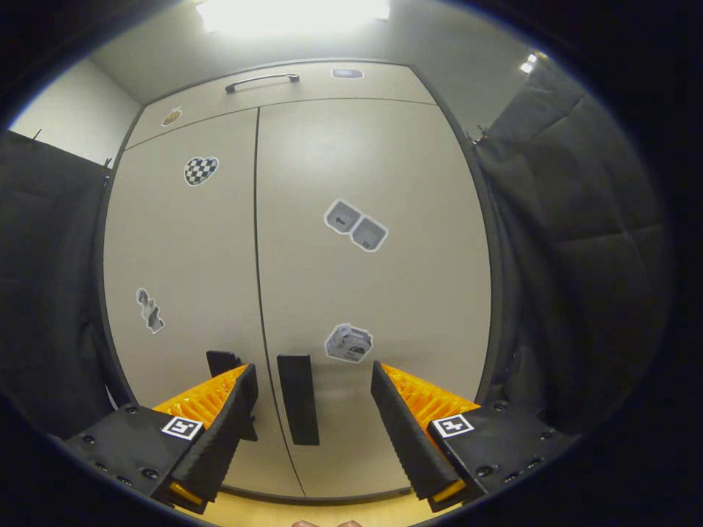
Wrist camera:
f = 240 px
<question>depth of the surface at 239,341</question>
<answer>roughly 0.199 m</answer>
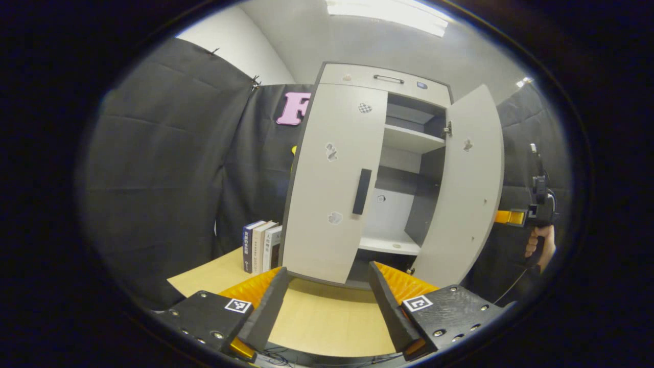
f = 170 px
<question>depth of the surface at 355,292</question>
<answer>roughly 0.622 m</answer>
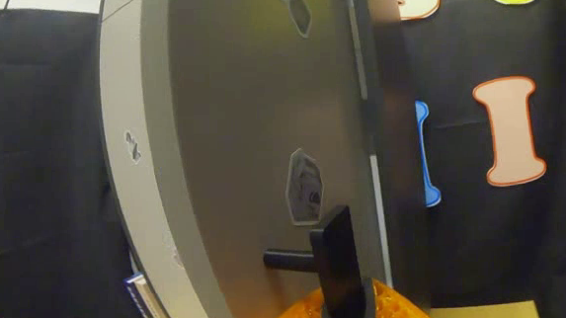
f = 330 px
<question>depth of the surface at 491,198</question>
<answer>roughly 0.668 m</answer>
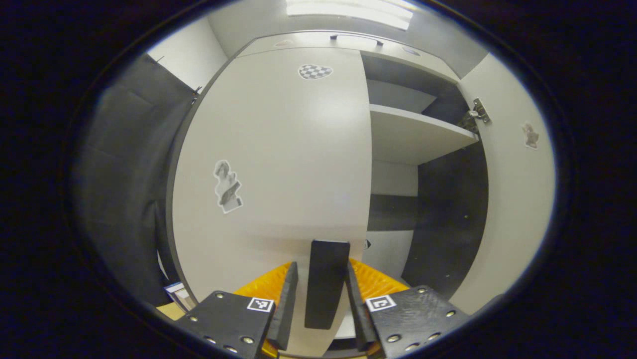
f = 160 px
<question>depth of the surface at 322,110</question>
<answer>roughly 0.164 m</answer>
